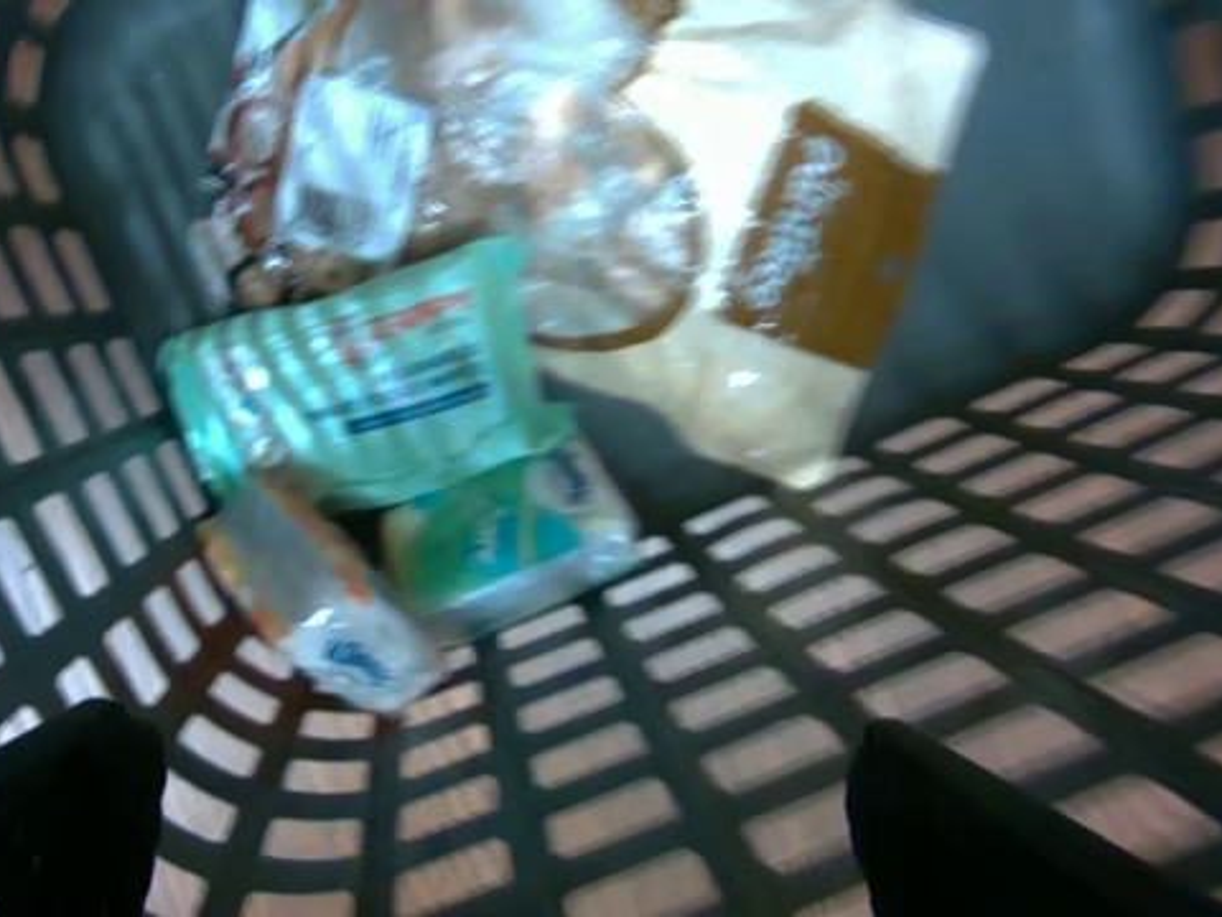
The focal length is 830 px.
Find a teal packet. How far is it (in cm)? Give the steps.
Pixel: (370, 390)
Opposite edges: (190, 449), (528, 344)
Apparent size = √((528 - 190)² + (449 - 344)²) = 354 px
Real size ≈ 11.6 cm
Depth = focal length × real size / apparent size = 830 × 11.6 / 354 = 27.2 cm
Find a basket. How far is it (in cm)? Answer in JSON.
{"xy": [1032, 594], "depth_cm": 18.9}
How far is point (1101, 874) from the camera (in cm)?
6.0
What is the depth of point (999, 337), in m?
0.296
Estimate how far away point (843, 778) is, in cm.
16.1
